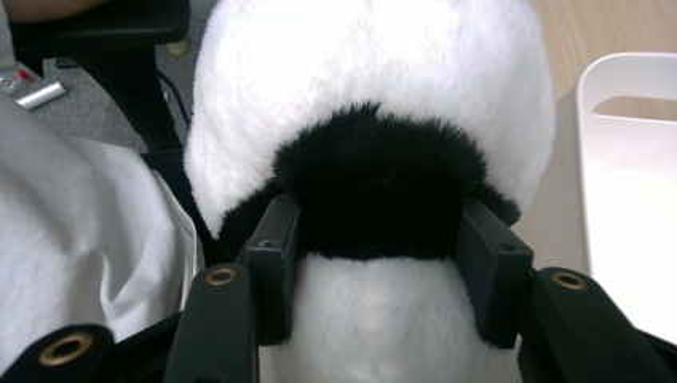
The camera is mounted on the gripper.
### Could you work out the distance between point 270,66 and point 63,335 in centimeters?
6.7 cm

### Between point 270,66 and point 637,262, which is nearer the lens?
Point 270,66

### Let me know whether point 463,83 is farther from the camera than 10 cm.
No

### What's the range from the camera to point 87,117 in centimeters?
111.0 cm

### Need the farther of point 136,141 and point 267,230 from the camera.
Point 136,141

### What distance is point 63,335 from the camera at in centimeters?
5.6 cm

